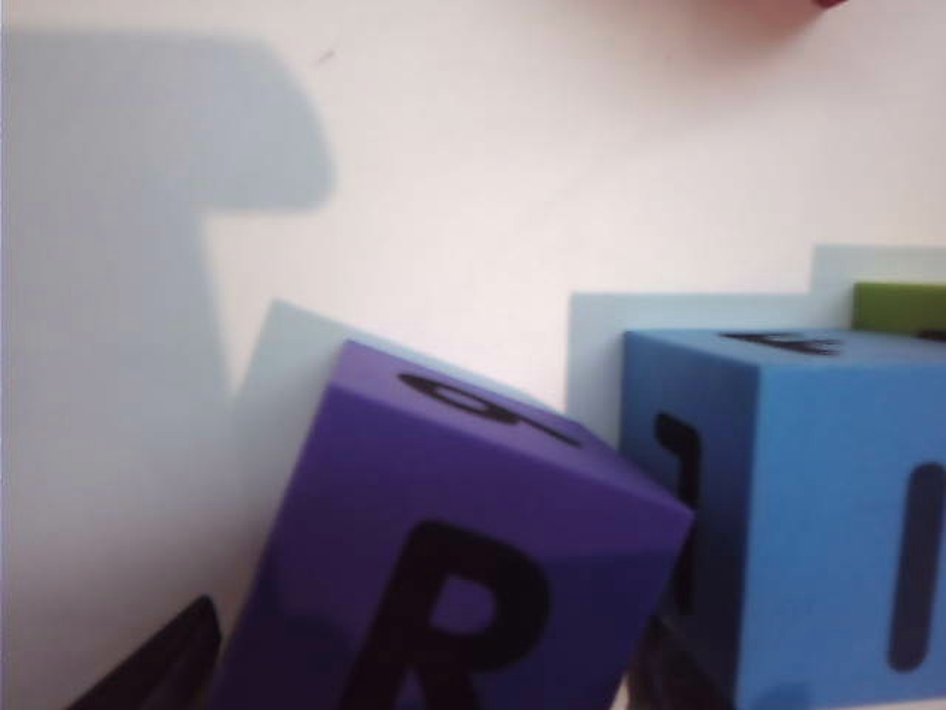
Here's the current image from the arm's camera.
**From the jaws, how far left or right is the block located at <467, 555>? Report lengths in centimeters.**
0.7 cm to the right, roughly.

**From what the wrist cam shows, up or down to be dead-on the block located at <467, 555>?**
The answer is up.

